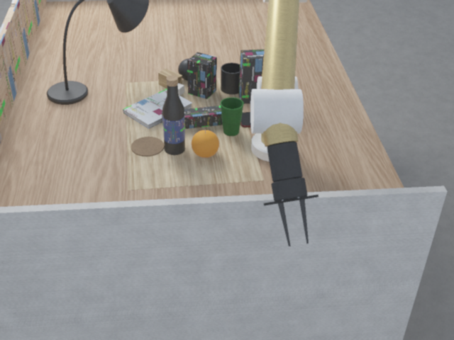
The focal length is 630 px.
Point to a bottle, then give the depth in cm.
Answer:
(173,119), 171.1 cm

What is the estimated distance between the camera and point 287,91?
1310 millimetres

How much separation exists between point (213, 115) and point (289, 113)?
24.33 inches

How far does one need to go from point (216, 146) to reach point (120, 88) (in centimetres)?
49.8

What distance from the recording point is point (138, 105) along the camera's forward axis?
6.431 ft

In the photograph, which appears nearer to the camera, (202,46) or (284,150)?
(284,150)

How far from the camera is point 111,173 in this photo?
1713mm

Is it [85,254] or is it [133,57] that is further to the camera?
[133,57]

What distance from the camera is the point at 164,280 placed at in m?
1.54

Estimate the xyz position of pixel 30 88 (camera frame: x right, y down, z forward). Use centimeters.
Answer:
(-64.3, -26.8, 206.5)

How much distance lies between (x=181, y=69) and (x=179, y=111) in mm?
411

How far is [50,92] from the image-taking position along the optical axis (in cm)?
201.2

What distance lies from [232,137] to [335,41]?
2.45m

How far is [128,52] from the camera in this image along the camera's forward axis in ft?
7.48

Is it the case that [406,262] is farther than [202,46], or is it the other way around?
[202,46]

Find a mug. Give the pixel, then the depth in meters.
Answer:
(230,78), 2.019 meters

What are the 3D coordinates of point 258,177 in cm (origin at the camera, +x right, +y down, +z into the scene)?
(8.6, 2.0, 171.2)

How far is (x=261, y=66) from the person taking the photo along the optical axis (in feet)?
6.36

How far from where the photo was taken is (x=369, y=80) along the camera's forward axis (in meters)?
3.70
